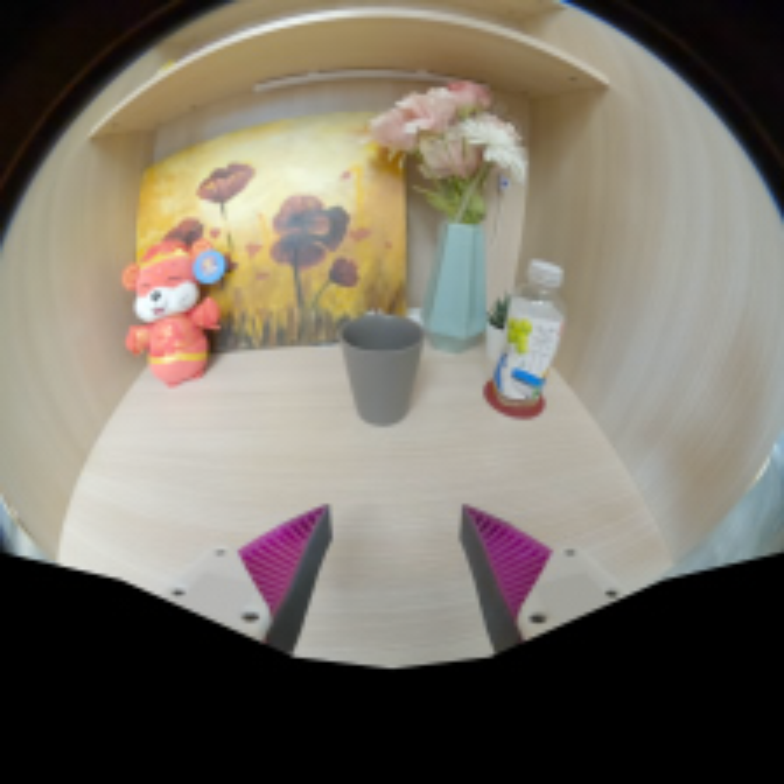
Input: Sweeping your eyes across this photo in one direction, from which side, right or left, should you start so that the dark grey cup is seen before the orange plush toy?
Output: Right.
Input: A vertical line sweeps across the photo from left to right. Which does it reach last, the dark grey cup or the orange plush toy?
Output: The dark grey cup.
